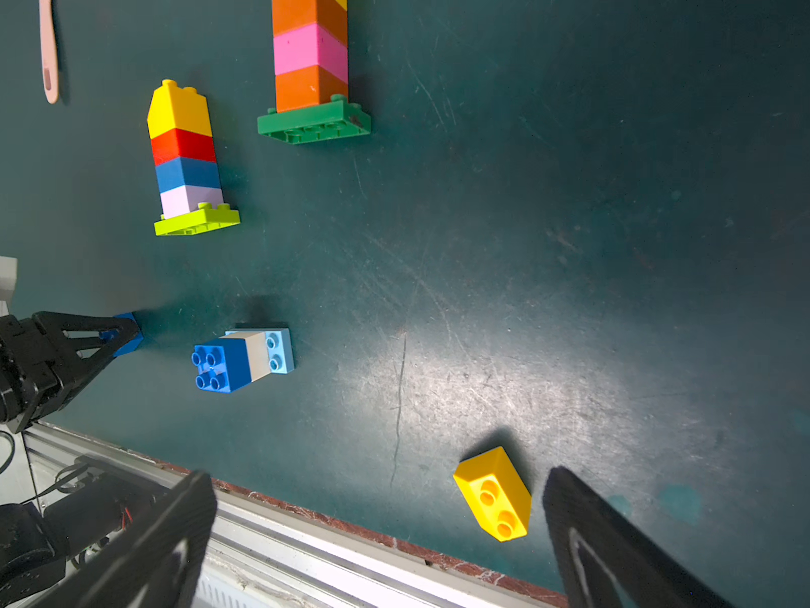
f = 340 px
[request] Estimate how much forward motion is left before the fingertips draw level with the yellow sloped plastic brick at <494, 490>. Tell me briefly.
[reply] 5.6 centimeters.
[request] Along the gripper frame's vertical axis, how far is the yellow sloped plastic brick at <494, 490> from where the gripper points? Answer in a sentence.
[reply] Move the gripper 7.6 centimeters down.
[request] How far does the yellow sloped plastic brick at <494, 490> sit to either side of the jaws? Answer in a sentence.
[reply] My estimate is 6.3 centimeters to the right.
